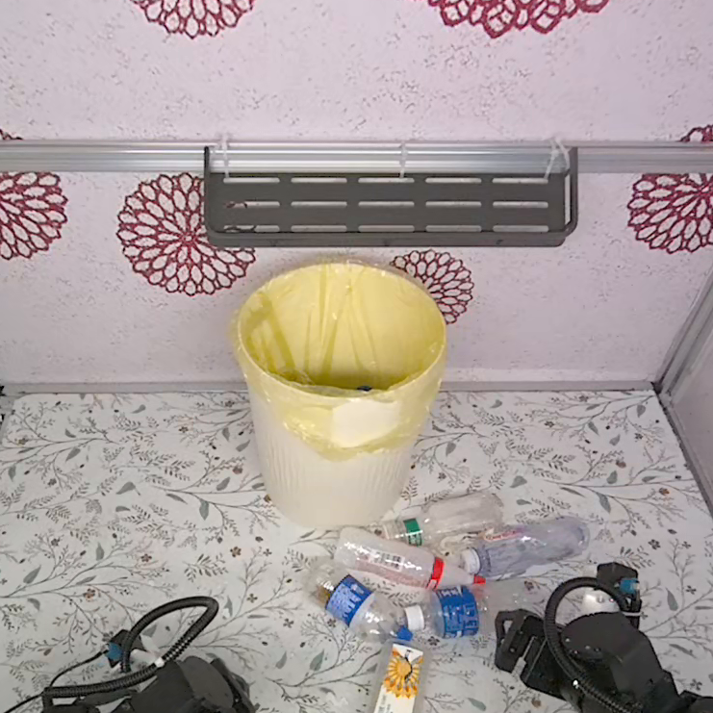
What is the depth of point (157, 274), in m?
1.115
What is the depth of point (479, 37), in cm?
85.2
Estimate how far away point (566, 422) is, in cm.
119.3
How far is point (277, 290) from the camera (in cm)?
97.5
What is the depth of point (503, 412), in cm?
120.5
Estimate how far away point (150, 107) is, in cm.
91.3
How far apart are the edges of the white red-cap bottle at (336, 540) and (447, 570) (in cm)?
15.3
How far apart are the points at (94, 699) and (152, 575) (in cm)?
40.7
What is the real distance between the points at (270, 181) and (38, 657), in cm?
69.5
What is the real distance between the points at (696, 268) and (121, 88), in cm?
88.0
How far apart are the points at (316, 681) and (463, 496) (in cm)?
37.4
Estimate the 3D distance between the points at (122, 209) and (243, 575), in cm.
55.0
